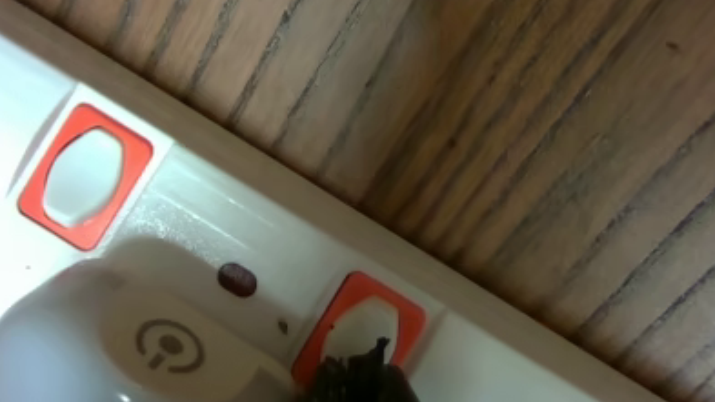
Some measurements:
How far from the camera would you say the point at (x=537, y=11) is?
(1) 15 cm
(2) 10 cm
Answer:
(2)
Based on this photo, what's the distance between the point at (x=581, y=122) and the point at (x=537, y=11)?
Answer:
2 cm
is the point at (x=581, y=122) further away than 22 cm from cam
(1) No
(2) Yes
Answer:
(1)
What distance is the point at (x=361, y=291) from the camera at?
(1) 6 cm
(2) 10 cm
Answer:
(2)
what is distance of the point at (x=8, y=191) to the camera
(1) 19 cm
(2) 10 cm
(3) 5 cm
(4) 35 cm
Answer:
(2)
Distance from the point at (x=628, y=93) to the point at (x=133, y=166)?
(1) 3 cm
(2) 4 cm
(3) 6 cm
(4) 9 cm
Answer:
(4)
